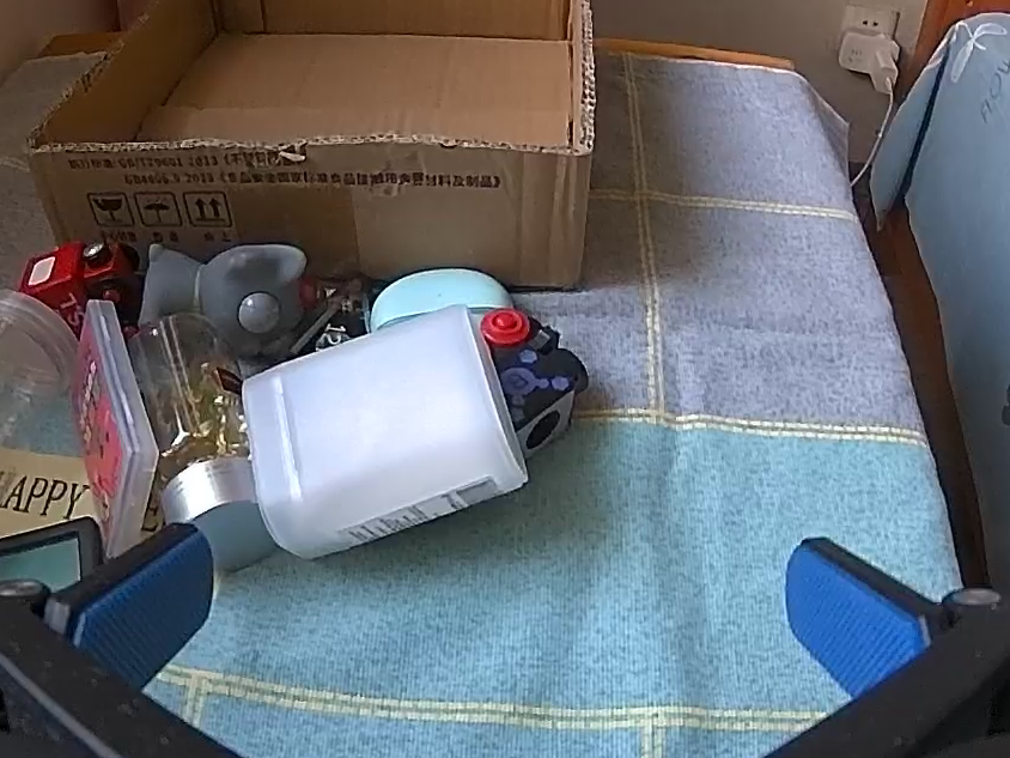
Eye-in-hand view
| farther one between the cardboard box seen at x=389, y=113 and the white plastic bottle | The cardboard box. |
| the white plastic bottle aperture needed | 0.085 meters. |
